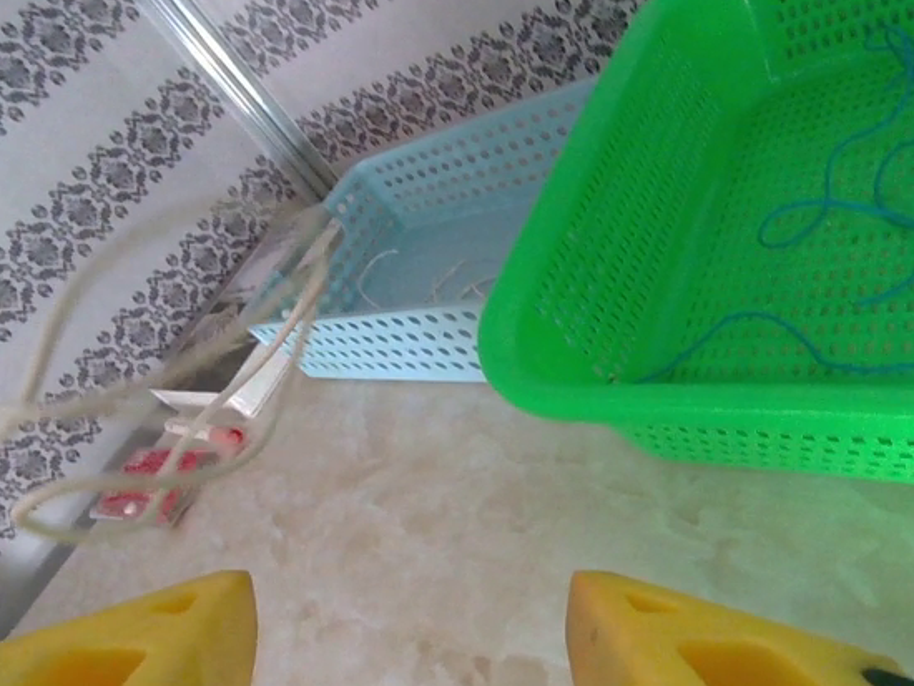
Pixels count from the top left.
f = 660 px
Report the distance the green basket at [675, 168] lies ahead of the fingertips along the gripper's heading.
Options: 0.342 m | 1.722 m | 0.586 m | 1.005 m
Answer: 0.342 m
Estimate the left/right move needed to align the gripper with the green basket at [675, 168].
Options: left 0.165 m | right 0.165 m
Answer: right 0.165 m
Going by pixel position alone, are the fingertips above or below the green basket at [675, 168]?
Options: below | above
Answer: below
